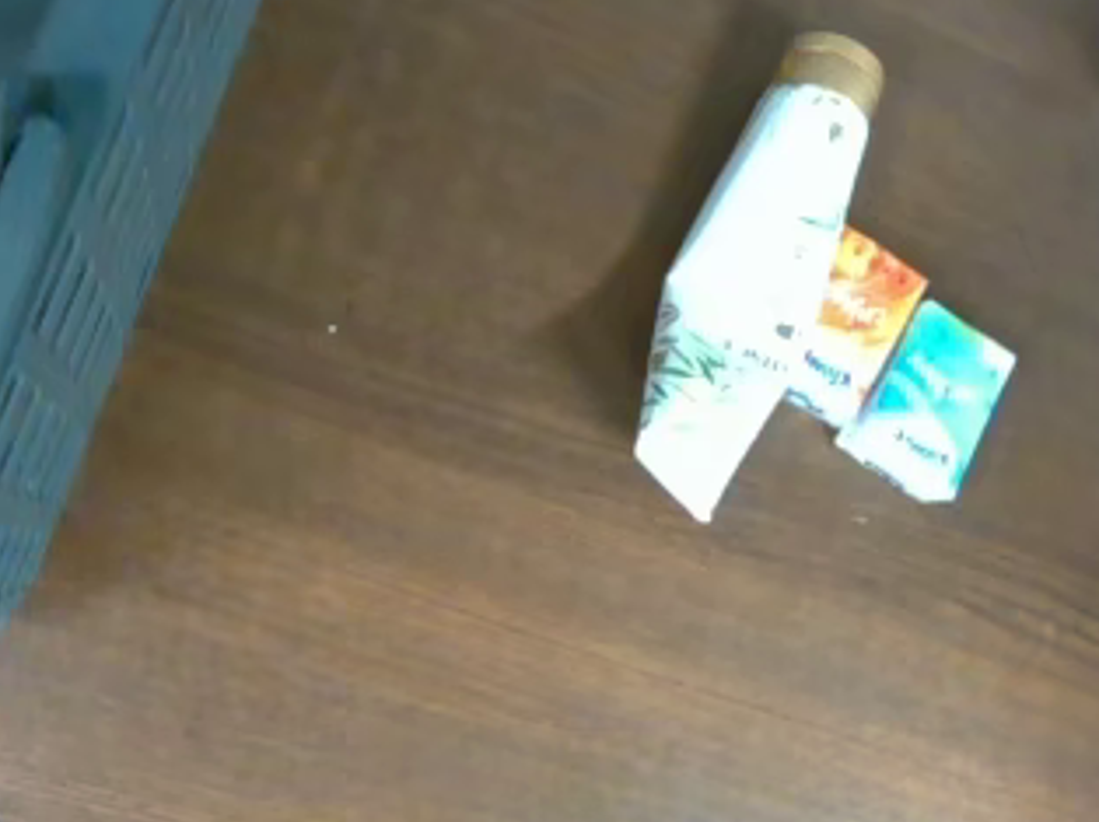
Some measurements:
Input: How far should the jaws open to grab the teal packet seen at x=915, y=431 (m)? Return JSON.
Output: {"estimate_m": 0.052}
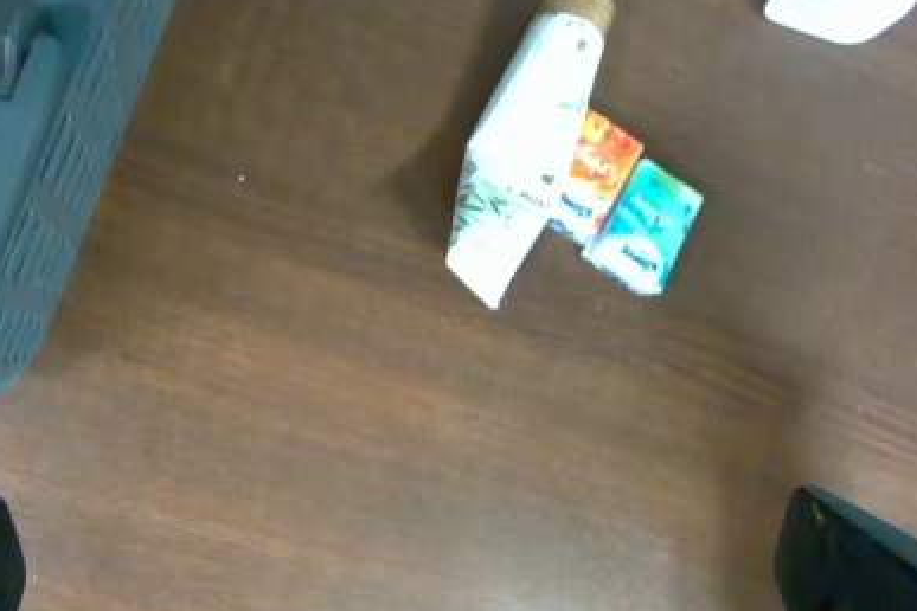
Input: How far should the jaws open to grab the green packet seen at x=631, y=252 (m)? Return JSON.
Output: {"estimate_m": 0.050}
